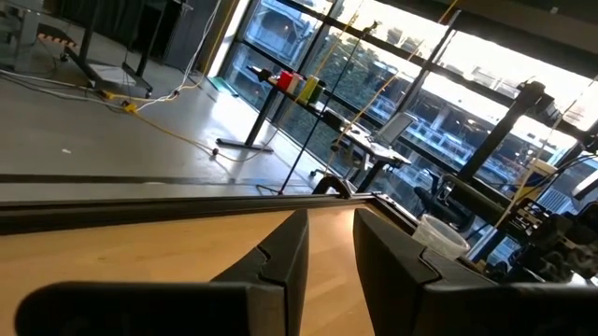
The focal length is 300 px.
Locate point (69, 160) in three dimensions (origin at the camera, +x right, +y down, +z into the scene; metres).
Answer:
(-1.380, -0.063, 1.778)

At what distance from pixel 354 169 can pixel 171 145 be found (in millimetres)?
1621

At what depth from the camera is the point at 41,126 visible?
1926 millimetres

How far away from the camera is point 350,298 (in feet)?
1.337

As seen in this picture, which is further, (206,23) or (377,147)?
(206,23)

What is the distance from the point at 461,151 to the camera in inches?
120.58

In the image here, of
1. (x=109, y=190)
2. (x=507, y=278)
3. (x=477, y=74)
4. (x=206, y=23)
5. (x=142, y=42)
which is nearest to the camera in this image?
(x=507, y=278)

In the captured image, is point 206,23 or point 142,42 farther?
point 206,23

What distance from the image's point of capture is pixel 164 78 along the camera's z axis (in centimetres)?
397.0

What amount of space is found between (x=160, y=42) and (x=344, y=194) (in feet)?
13.735

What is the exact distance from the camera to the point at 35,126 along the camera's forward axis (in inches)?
74.54

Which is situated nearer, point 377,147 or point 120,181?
point 120,181

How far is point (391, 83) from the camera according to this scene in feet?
11.183

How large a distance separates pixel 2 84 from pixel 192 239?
2.736 m

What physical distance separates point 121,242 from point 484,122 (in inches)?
132.64

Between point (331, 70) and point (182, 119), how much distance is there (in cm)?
187.3

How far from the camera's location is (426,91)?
10.588 ft

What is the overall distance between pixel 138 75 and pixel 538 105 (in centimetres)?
359.2

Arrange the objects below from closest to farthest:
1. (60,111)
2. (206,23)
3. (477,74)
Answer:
1. (60,111)
2. (477,74)
3. (206,23)

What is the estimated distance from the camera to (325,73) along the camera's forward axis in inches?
150.30

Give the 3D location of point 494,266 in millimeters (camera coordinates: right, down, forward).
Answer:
(444, 221, 689)

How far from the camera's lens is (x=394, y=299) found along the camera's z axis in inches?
2.93

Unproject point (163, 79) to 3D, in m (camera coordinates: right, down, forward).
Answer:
(-1.792, -1.175, 3.886)
